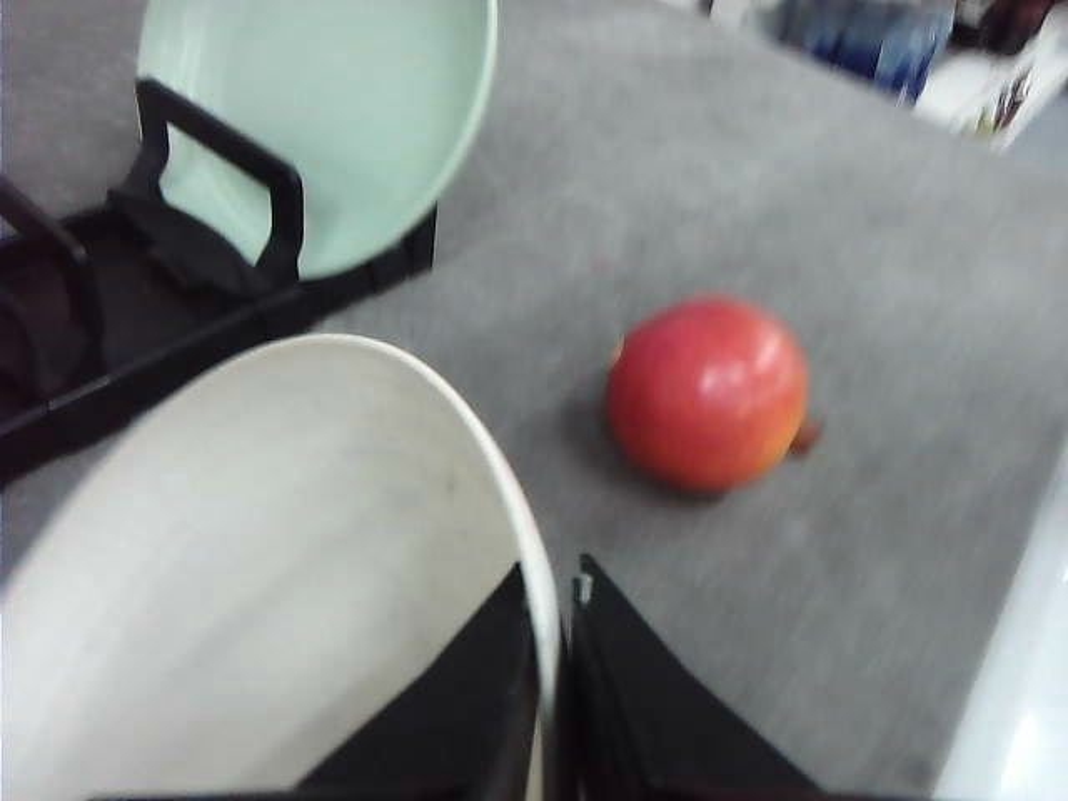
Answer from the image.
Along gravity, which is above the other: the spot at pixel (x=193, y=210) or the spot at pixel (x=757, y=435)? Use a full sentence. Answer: Of the spot at pixel (x=193, y=210) and the spot at pixel (x=757, y=435), the spot at pixel (x=757, y=435) is higher.
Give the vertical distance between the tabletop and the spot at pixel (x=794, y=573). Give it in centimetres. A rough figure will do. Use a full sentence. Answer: Measured up from the tabletop, the spot at pixel (x=794, y=573) is at 0 cm.
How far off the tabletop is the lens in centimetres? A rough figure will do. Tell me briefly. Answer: The lens's height over the tabletop is 24 cm.
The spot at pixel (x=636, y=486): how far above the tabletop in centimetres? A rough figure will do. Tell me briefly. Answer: The spot at pixel (x=636, y=486) is 0 cm above the tabletop.
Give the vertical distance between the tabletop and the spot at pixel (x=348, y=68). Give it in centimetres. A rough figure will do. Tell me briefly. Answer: The spot at pixel (x=348, y=68) is 9 cm above the tabletop.
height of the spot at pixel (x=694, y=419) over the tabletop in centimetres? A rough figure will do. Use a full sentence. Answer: Relative to the tabletop, the height of the spot at pixel (x=694, y=419) is 5 cm.
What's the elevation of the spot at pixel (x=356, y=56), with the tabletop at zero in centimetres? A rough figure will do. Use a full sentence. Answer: Relative to the tabletop, the height of the spot at pixel (x=356, y=56) is 9 cm.
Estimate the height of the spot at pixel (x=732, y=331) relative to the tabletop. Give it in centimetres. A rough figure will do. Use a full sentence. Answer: Relative to the tabletop, the height of the spot at pixel (x=732, y=331) is 7 cm.
